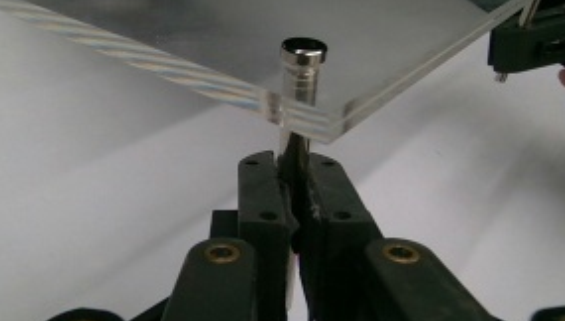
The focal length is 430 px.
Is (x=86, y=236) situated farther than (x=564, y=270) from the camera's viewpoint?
No

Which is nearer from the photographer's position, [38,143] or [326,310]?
[326,310]

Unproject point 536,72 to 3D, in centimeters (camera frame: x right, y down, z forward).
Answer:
(25.8, -8.9, 46.0)

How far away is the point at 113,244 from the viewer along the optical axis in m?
0.170

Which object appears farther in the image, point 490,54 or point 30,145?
point 490,54

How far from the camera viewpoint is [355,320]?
8.0 cm

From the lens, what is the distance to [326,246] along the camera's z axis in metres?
0.078

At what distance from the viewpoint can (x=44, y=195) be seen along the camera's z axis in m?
0.173

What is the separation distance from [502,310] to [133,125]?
0.698 ft

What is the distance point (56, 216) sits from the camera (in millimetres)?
169

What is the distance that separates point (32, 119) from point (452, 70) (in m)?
0.335

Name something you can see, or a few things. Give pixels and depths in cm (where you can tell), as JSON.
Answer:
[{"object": "panel", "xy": [165, 20]}, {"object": "corner post", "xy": [302, 64], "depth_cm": 8.5}]

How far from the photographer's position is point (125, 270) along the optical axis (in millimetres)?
165

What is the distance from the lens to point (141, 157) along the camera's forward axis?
20.4cm

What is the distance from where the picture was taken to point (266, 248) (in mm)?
80

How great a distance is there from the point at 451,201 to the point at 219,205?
0.149 m

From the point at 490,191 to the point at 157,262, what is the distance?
224 mm

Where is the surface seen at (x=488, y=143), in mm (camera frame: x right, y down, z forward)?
(153, -12, 331)
